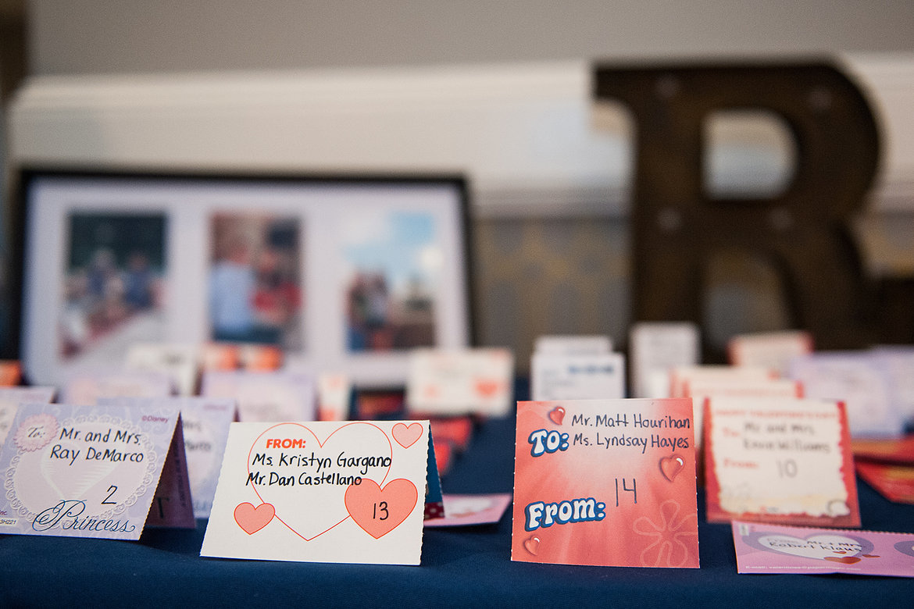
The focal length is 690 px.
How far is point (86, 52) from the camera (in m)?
0.78
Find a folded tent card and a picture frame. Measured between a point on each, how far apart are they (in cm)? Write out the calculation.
Folded tent card: pixel (324, 492), depth ~ 28.9 cm
Picture frame: pixel (243, 265), depth ~ 66.9 cm
Difference across the image ~ 19.0 cm
Depth difference = 66.9 - 28.9 = 38.0 cm
Straight-line distance = sqrt(difference across the image**2 + depth difference**2) = sqrt(19.0**2 + 38.0**2) = 42.5 cm
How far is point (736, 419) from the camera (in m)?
0.33
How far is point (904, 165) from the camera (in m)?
0.70
